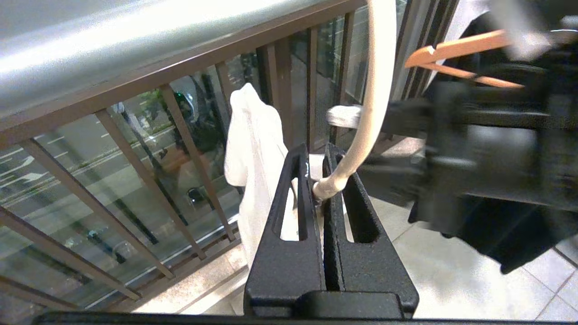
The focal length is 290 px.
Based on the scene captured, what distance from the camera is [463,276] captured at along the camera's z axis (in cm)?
125.0

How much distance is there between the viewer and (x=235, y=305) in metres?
1.237

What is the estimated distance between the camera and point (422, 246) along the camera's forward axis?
1.341 m

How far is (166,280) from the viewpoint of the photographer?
1061 millimetres

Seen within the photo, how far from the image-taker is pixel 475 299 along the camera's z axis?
1.191 meters

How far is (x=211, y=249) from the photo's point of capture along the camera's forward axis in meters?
1.113

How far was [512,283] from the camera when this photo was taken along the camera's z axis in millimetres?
1217

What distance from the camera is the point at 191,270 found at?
42.83 inches

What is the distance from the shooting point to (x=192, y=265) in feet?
3.564
